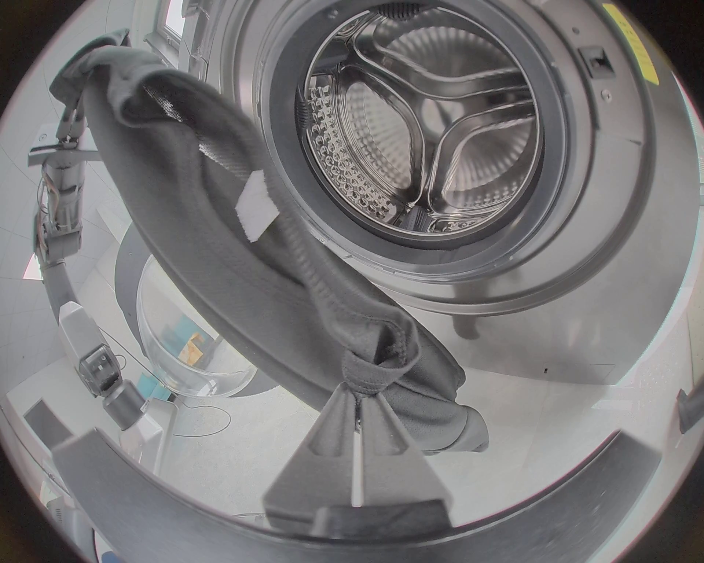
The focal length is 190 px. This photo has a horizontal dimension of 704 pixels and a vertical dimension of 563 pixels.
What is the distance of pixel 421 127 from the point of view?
0.323 meters

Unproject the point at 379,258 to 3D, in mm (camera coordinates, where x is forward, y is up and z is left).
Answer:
(286, 34, -41)

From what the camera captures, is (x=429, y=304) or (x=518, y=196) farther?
(x=429, y=304)

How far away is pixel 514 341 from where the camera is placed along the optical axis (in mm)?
224

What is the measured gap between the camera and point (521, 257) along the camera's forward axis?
0.144m

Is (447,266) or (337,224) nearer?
(447,266)

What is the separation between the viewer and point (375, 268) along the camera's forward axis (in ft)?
0.994

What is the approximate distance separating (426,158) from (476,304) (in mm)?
347

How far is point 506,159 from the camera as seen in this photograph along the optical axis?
0.271 metres

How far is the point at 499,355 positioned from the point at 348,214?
36.7cm

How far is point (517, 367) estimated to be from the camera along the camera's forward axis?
266 millimetres

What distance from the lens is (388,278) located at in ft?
0.991

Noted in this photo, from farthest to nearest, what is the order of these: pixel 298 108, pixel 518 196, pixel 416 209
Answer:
pixel 416 209 > pixel 298 108 > pixel 518 196

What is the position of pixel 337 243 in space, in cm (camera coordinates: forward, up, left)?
(30.8, 6.1, 2.4)

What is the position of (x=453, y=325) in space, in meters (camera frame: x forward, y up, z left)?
(0.288, -0.073, -0.165)

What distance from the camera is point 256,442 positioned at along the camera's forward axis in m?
0.580

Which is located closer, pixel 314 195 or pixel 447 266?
pixel 447 266

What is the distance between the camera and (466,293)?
22.3 centimetres

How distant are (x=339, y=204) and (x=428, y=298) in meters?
0.215

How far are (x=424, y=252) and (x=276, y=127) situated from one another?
26.5 centimetres

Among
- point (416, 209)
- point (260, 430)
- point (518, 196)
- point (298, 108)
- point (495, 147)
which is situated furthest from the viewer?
point (260, 430)

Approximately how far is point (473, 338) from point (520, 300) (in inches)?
5.22

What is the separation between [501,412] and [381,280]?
0.366 meters
